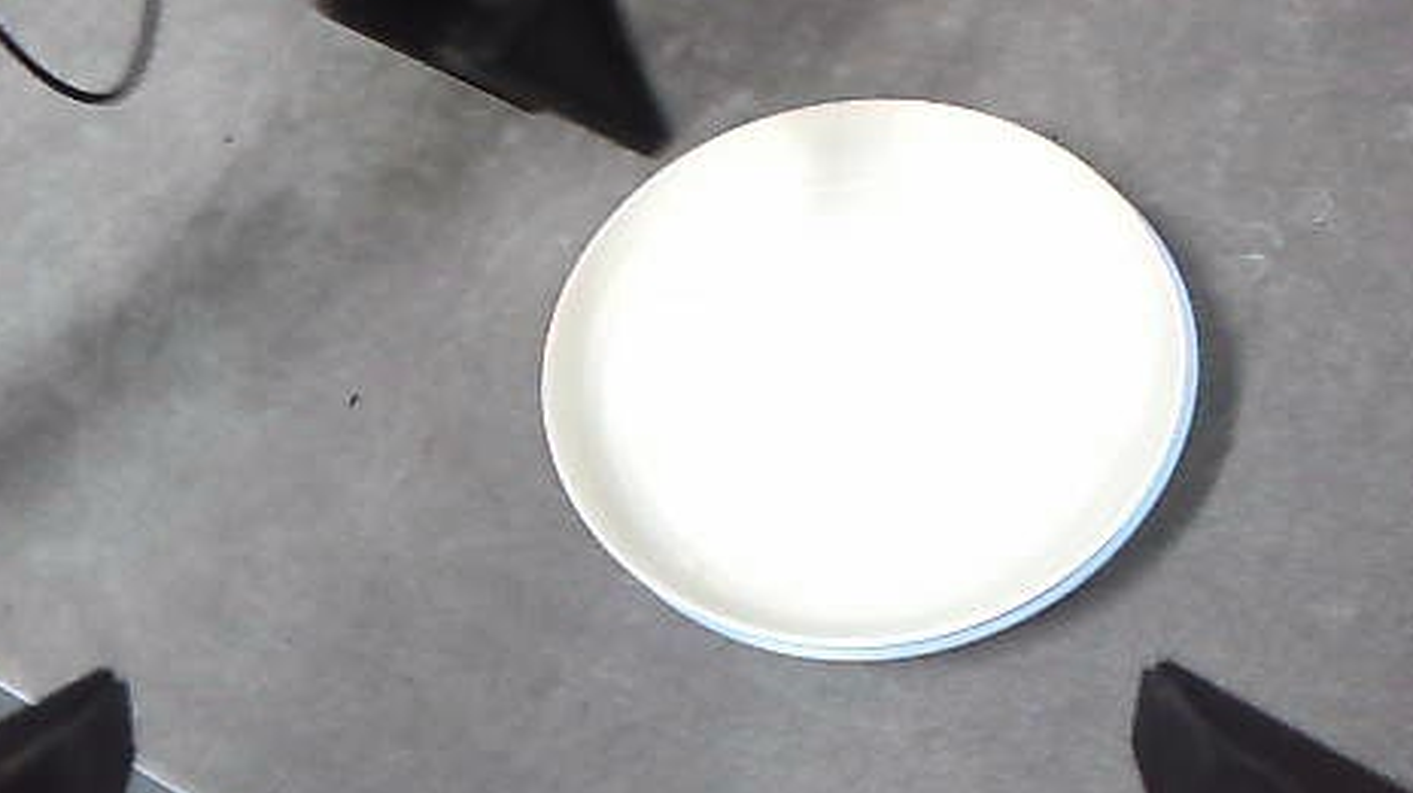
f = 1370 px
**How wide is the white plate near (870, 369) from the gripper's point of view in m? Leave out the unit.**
0.213

